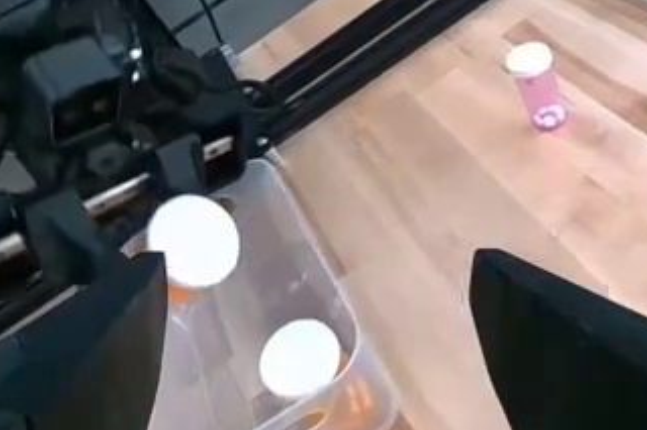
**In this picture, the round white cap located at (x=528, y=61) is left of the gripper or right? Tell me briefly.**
Easy: right.

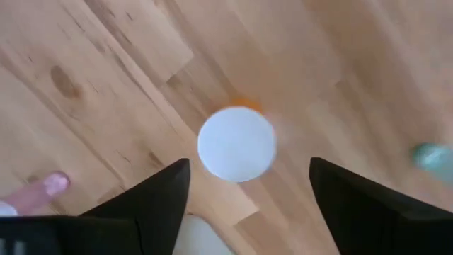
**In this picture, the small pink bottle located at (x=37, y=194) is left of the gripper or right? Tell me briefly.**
Easy: left.

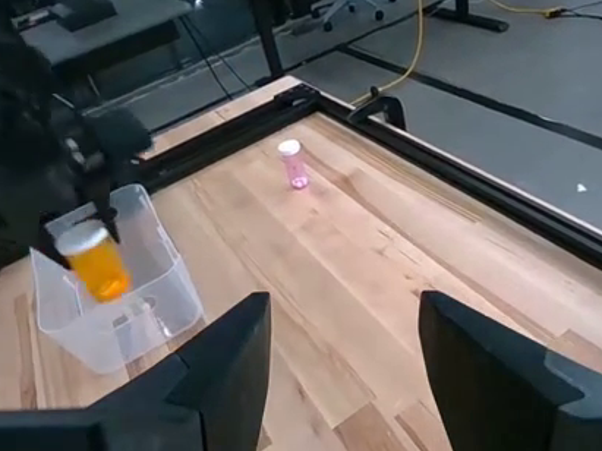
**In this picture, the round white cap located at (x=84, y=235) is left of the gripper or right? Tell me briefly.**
Easy: left.

